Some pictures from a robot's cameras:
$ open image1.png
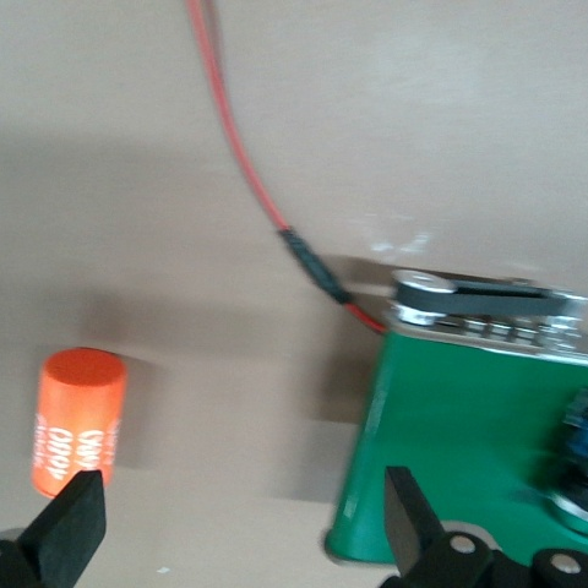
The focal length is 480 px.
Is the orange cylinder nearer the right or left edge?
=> left
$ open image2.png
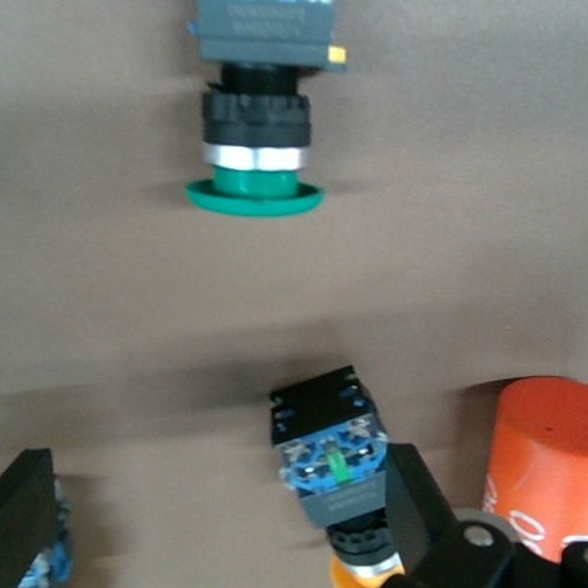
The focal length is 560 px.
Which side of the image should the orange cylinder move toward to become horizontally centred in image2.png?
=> left
